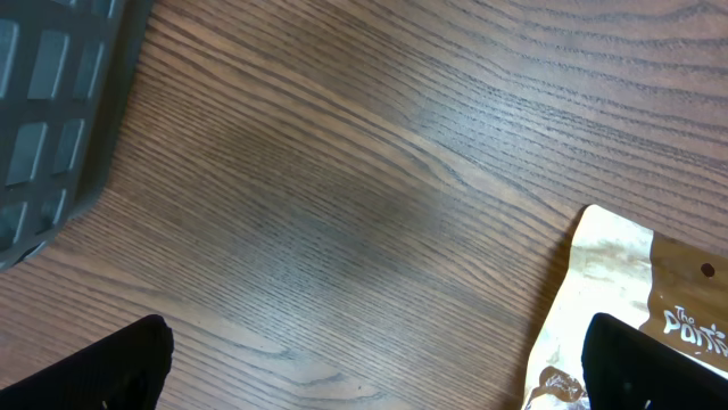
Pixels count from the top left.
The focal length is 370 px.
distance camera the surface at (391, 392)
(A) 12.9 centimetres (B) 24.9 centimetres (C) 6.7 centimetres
B
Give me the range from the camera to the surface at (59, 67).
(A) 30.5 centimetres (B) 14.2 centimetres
B
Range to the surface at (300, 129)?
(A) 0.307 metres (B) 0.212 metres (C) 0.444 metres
B
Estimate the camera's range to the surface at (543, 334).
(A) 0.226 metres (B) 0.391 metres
A
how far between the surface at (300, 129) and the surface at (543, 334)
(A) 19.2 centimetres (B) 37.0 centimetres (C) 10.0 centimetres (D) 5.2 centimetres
A
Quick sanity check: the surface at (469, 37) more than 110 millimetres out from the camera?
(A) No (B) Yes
B
